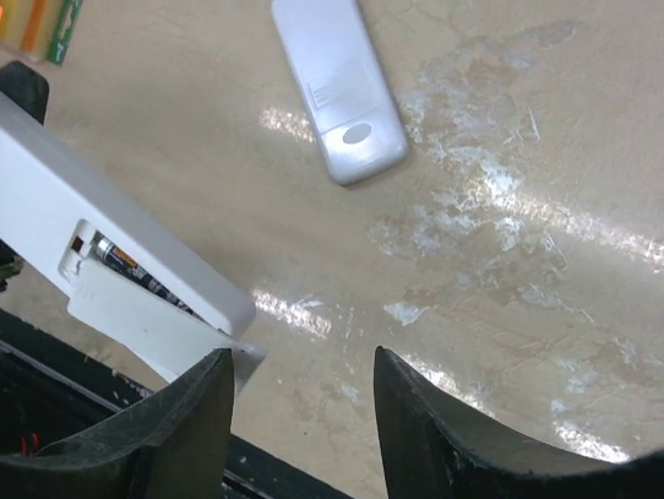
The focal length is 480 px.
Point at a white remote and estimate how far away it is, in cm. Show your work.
Location: (330, 52)
Opposite edges: (303, 95), (379, 67)
Span in the image = √((379 − 303)² + (95 − 67)²) = 81 px
Physical span ≈ 5.1 cm
Depth = focal length × physical span ÷ span in the image = 480 × 5.1 ÷ 81 = 30.2 cm
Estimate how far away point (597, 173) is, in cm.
28.2
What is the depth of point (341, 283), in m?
0.338
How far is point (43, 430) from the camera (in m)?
0.426
